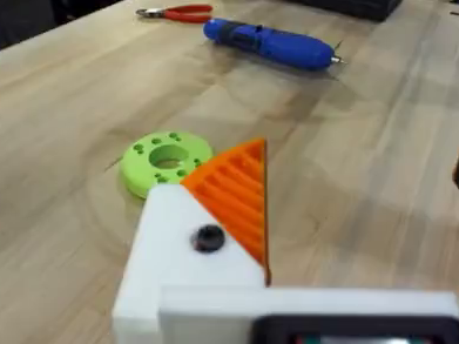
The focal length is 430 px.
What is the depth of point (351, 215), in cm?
38.9
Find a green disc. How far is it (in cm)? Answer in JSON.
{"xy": [167, 160], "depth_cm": 43.2}
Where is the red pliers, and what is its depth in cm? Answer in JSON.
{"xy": [176, 12], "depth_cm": 75.8}
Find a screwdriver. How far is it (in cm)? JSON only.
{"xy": [267, 42], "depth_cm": 60.9}
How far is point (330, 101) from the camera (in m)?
0.549
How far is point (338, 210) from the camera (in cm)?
39.3
